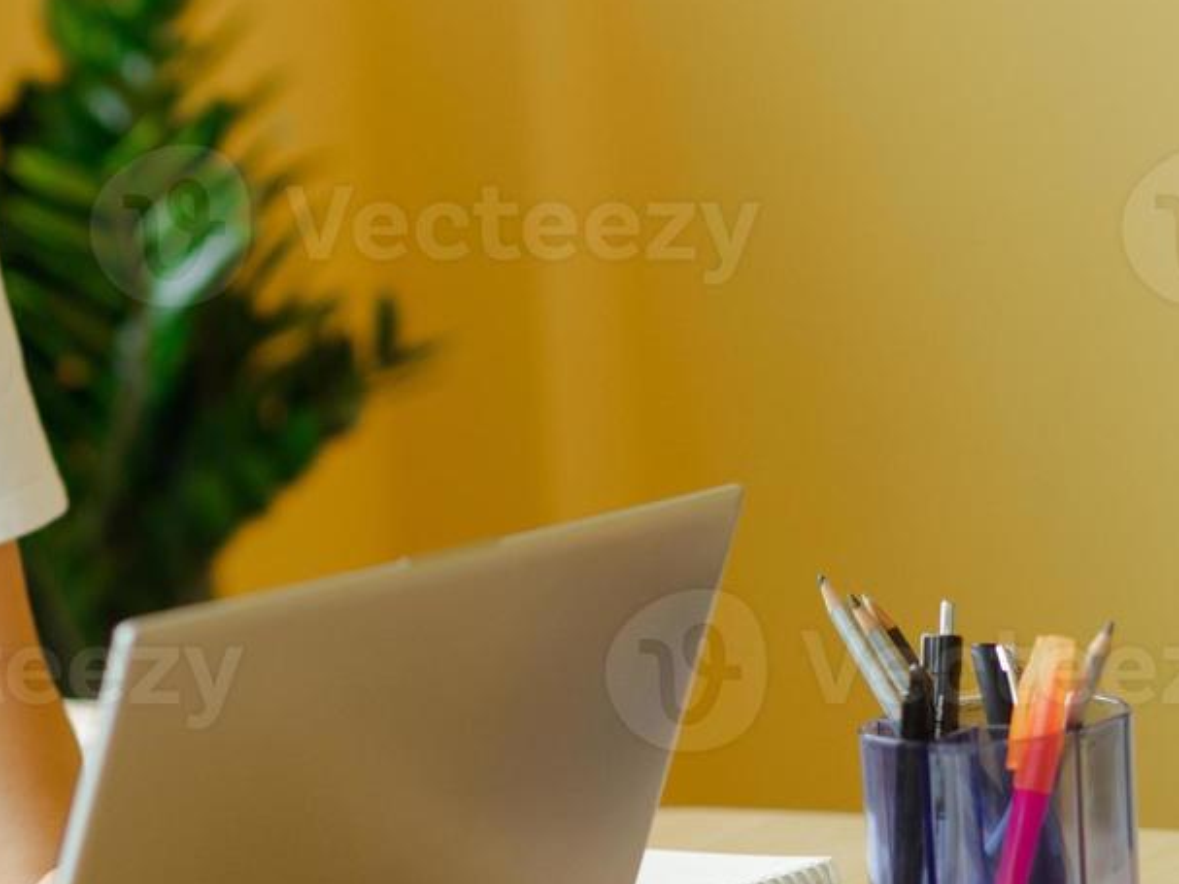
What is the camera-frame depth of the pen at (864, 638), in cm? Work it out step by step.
Edges: (820, 573), (898, 719)
Actual size across the view ≈ 5.6 cm
Size in the image = sqrt((898 - 820)^2 + (719 - 573)^2) = 166 px
Focal length ≈ 7370 px
Distance = focal length * actual size / size in the image = 7370 * 5.6 / 166 = 248.6 cm
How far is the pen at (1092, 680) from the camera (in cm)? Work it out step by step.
Edges: (1105, 623), (1079, 724)
Actual size across the view ≈ 3.5 cm
Size in the image = sqrt((1105 - 1079)^2 + (724 - 623)^2) = 104 px
Distance = focal length * actual size / size in the image = 7370 * 3.5 / 104 = 248.0 cm
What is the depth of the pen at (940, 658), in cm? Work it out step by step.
Edges: (940, 602), (954, 729)
Actual size across the view ≈ 4.3 cm
Size in the image = sqrt((954 - 940)^2 + (729 - 602)^2) = 128 px
Distance = focal length * actual size / size in the image = 7370 * 4.3 / 128 = 247.6 cm
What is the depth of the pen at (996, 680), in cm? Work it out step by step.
Edges: (990, 642), (1001, 727)
Actual size across the view ≈ 2.9 cm
Size in the image = sqrt((1001 - 990)^2 + (727 - 642)^2) = 86 px
Distance = focal length * actual size / size in the image = 7370 * 2.9 / 86 = 248.5 cm
